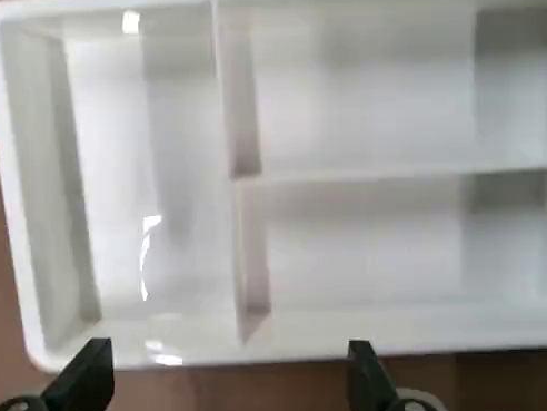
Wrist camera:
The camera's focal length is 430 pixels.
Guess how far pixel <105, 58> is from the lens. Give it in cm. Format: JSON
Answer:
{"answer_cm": 18.6}
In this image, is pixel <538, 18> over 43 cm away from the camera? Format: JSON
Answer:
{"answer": false}
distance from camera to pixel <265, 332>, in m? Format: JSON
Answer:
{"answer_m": 0.185}
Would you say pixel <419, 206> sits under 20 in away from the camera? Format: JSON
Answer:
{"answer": true}
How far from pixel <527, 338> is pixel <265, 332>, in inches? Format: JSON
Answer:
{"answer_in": 4.1}
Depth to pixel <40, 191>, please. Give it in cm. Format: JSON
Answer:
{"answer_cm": 17.5}
